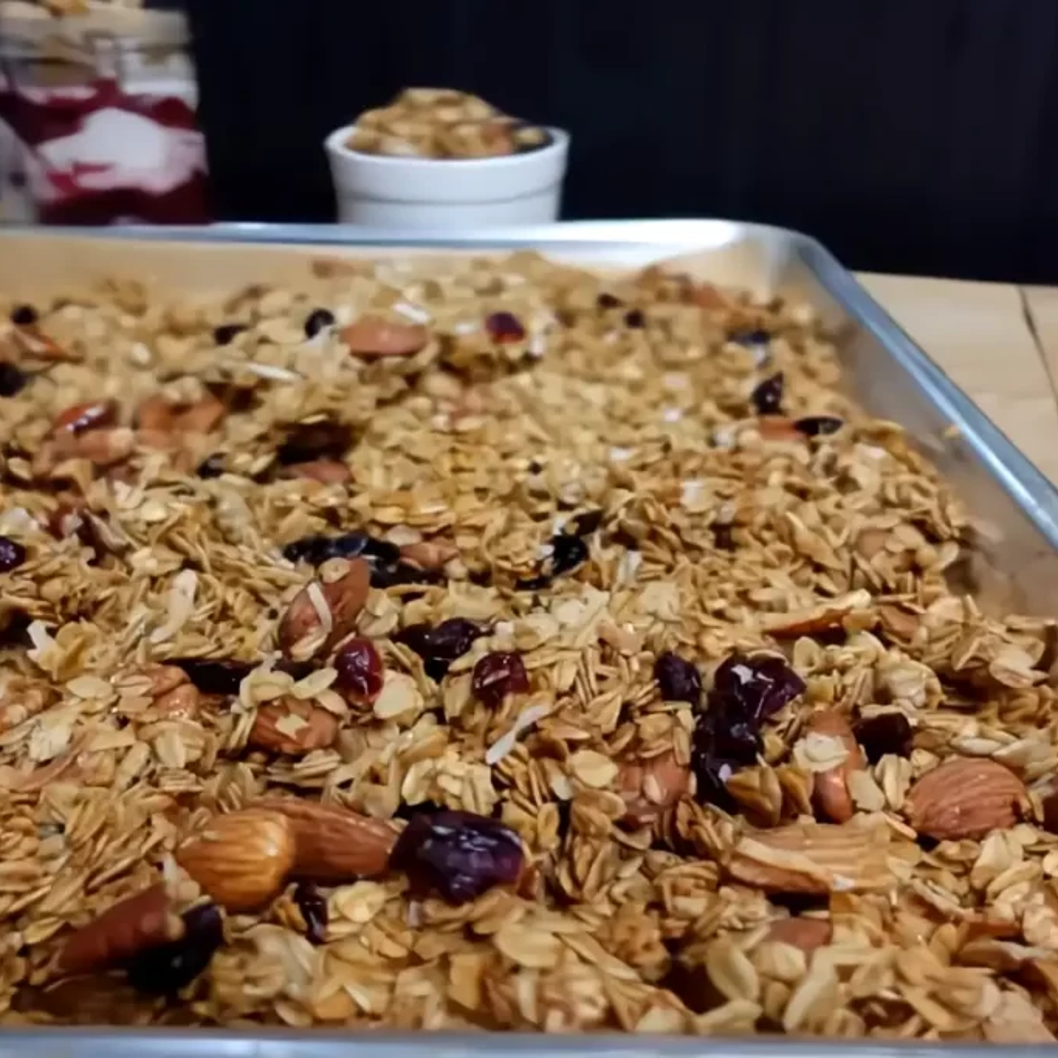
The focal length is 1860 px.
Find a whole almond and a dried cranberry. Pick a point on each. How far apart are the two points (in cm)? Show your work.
Whole almond: pixel (814, 858), depth ≈ 25.0 cm
Dried cranberry: pixel (457, 854), depth ≈ 24.6 cm
Gap across the image ≈ 4.8 cm
Depth gap = 25.0 − 24.6 = 0.4 cm
Total distance = √(gap across the image² + depth gap²) = √(4.8² + 0.4²) = 4.8 cm
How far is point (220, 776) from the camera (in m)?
0.267
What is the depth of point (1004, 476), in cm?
32.2
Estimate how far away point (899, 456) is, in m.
0.352
